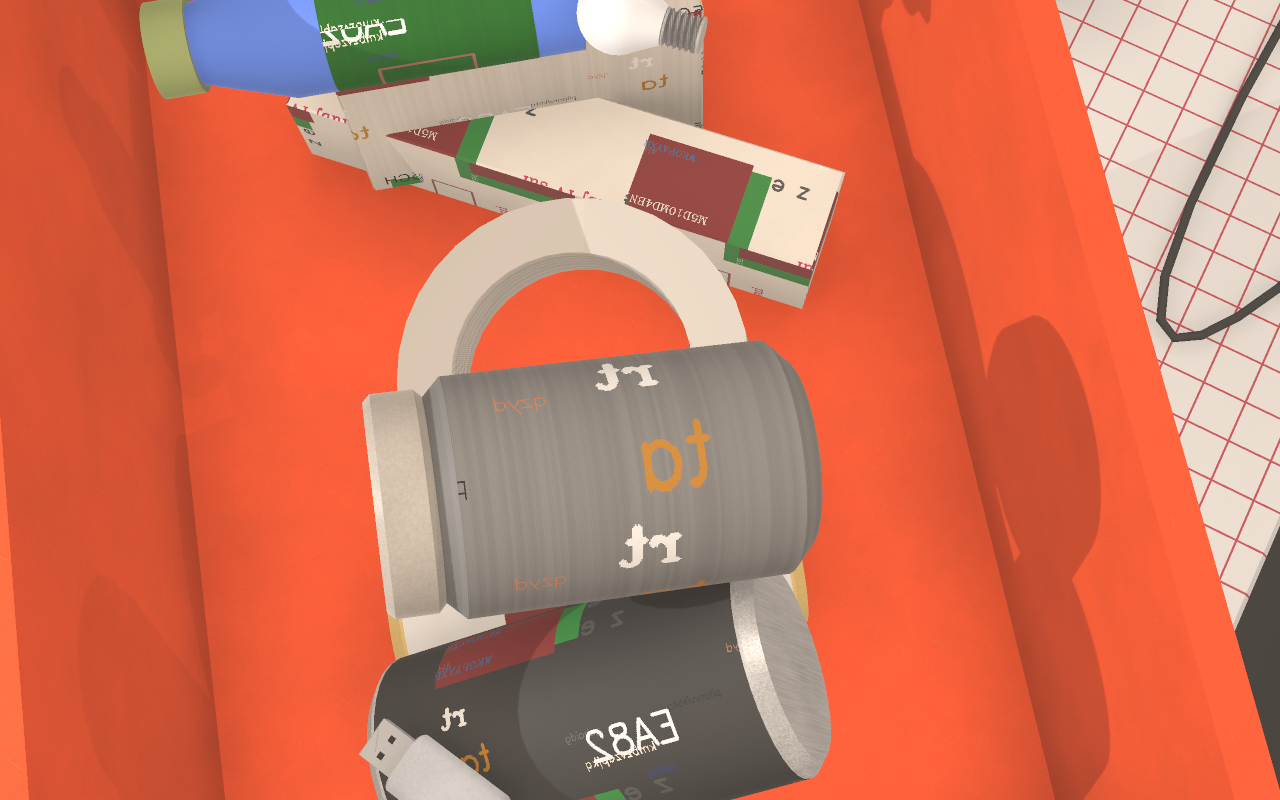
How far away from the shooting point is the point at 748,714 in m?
0.398

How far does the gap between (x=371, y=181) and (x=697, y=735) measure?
261mm

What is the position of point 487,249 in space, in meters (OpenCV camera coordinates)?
(-0.048, -0.048, 0.481)

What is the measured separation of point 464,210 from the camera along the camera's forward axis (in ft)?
1.886

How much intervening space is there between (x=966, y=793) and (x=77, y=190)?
35.3cm

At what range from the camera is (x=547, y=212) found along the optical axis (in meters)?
0.481

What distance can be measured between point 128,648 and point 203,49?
182 mm

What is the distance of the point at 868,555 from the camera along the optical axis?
0.539 meters

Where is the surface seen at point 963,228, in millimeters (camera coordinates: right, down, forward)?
(107, -57, 502)

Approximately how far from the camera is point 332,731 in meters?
0.525

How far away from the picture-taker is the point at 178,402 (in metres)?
0.552

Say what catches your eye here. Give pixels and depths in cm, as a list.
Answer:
- can (626,697): 40.8 cm
- plug (424,768): 41.5 cm

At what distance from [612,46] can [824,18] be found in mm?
165

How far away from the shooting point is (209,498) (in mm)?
547

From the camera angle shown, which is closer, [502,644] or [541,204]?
[502,644]

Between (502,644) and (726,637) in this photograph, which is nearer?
(726,637)

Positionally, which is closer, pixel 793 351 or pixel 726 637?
pixel 726 637

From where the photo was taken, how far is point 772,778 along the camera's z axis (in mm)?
411
